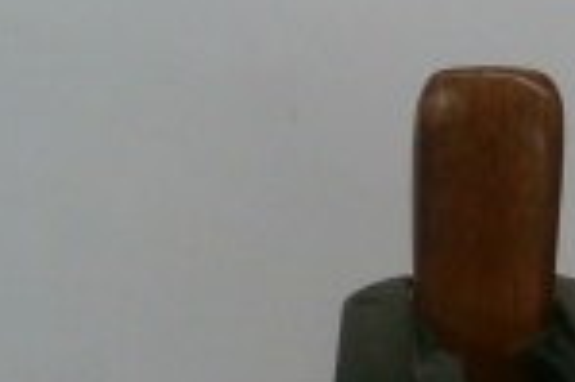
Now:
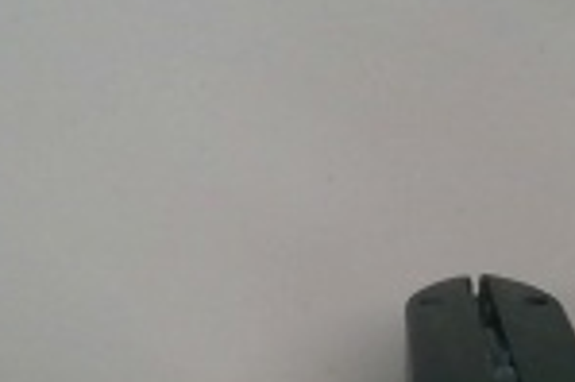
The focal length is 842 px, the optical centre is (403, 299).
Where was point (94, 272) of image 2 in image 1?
out of view
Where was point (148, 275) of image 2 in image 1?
out of view
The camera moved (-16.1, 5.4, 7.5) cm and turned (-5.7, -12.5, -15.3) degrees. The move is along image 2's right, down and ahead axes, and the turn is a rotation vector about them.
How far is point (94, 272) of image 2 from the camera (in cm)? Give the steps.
Match in image 1: out of view, so can't triangulate
Depth ≈ 12.6 cm
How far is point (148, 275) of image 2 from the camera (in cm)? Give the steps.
Match in image 1: out of view, so can't triangulate
Depth ≈ 12.5 cm
